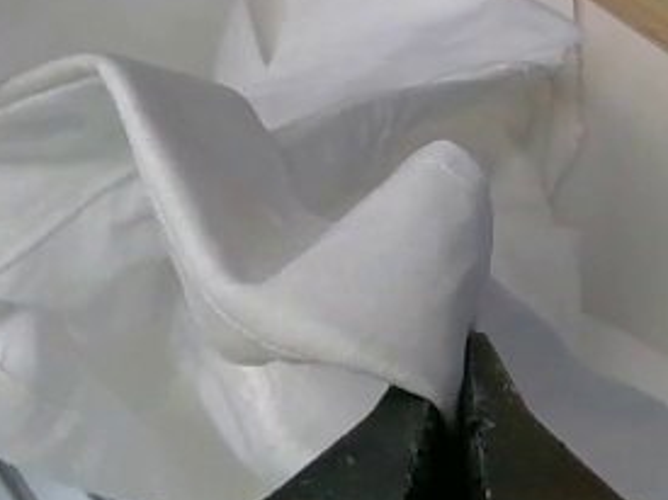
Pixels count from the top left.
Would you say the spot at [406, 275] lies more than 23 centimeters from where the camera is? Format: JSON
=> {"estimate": false}
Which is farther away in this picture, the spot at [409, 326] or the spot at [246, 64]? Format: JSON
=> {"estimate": "spot at [246, 64]"}
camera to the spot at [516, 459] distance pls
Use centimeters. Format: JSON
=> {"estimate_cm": 9.4}
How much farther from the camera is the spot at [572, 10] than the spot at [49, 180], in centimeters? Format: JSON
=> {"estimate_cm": 31.5}
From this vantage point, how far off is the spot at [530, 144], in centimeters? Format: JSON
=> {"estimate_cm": 47.1}
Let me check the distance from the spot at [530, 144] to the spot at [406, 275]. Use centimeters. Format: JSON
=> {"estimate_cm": 36.1}
